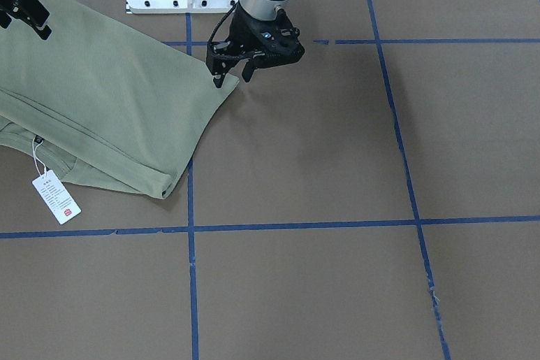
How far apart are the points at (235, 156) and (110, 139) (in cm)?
23.3
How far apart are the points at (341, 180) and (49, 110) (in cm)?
56.2
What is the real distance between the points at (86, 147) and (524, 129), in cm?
84.9
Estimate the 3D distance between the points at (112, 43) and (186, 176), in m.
0.324
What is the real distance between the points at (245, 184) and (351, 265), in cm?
23.1
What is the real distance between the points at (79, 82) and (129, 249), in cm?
34.9
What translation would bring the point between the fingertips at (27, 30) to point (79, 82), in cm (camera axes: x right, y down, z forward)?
5.8, 7.0, 10.7
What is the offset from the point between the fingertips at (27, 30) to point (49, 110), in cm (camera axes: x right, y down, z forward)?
0.9, 12.9, 7.8
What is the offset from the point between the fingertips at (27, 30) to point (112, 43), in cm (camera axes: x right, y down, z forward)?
11.2, -1.3, 14.3
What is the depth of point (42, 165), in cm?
86.7
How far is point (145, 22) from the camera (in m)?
1.016
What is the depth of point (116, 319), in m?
0.767
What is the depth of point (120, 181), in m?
0.852
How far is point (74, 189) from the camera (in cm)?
85.2
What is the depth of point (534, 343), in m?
0.781
